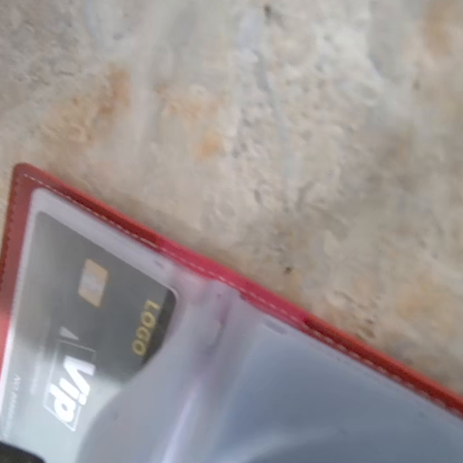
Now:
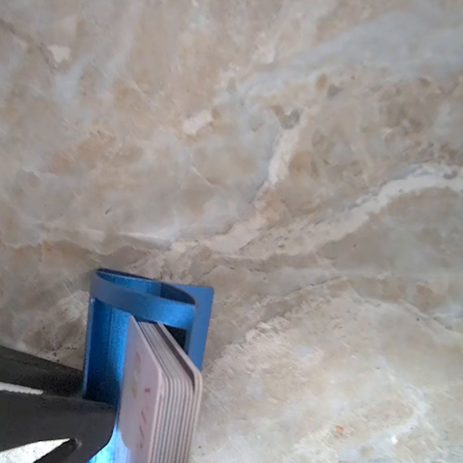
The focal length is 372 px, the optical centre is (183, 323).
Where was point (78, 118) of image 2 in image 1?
out of view
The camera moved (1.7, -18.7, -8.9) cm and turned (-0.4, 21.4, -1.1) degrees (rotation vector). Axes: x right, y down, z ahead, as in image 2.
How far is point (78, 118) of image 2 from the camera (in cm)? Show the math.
In image 1: out of view, so can't triangulate
Depth by eye ≈ 13.8 cm
